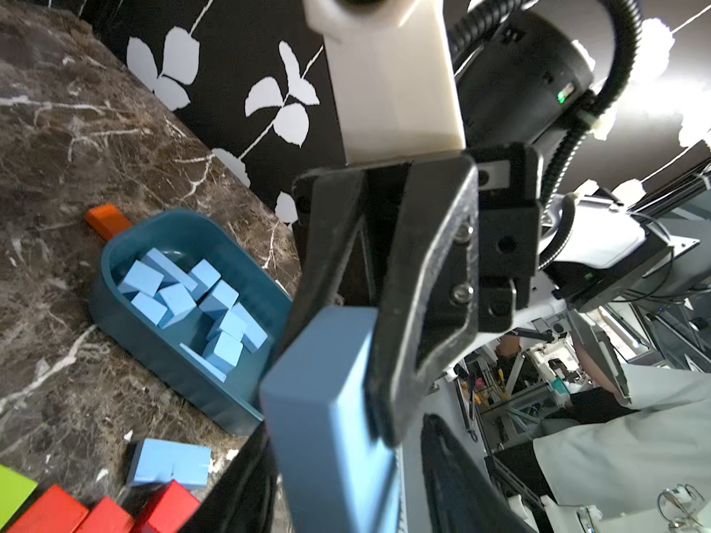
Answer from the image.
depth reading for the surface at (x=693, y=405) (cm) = 83.3
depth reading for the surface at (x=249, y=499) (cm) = 6.7
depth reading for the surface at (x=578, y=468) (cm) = 91.2
